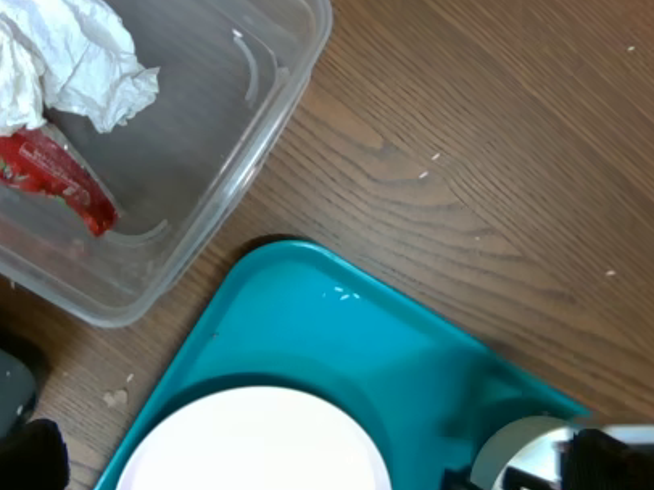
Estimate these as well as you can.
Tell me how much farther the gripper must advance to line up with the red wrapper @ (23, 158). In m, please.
0.212m

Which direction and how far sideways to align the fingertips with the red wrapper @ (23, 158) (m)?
0.162m to the left

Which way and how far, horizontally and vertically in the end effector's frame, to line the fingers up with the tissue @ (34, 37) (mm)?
148mm to the left, 59mm up

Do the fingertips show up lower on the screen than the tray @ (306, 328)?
yes

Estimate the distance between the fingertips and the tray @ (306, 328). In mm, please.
263mm

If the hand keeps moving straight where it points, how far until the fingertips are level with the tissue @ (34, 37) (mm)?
225mm

